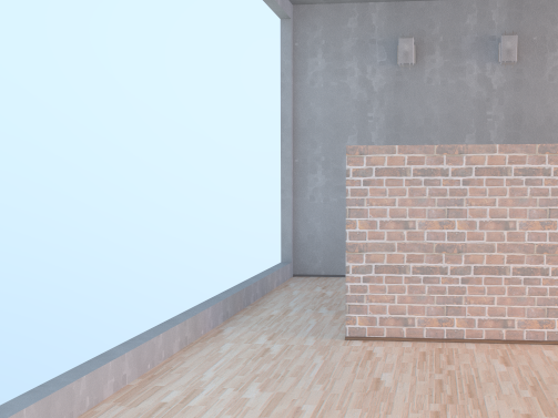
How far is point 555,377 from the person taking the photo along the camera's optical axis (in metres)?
4.29

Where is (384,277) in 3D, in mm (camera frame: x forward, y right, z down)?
(5311, 570, 373)

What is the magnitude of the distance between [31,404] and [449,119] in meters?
6.29

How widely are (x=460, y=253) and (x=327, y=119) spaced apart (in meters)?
3.93

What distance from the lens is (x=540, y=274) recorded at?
204 inches

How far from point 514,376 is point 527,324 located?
931mm

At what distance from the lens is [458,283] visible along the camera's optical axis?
5.25 metres

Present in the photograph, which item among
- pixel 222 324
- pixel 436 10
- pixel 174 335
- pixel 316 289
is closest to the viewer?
pixel 174 335

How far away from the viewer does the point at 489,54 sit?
877cm

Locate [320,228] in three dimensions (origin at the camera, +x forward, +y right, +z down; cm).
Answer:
(904, 38, 19)

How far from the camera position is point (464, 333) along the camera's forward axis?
5.25 meters

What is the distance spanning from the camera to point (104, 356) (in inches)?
160

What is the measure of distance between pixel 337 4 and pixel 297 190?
170cm

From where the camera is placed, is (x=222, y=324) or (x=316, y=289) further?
(x=316, y=289)

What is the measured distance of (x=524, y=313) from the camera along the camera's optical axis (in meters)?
5.20

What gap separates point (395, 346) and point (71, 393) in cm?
211

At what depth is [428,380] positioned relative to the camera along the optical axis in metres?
4.23

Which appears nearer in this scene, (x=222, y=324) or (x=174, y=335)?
(x=174, y=335)

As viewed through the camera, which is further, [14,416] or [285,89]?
[285,89]

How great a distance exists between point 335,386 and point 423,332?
4.24ft

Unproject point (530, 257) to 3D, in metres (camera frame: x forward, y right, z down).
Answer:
(5.19, 1.33, 0.26)

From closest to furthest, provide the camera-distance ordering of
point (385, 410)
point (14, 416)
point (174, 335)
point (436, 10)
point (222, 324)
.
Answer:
point (14, 416), point (385, 410), point (174, 335), point (222, 324), point (436, 10)

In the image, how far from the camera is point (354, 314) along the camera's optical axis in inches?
210
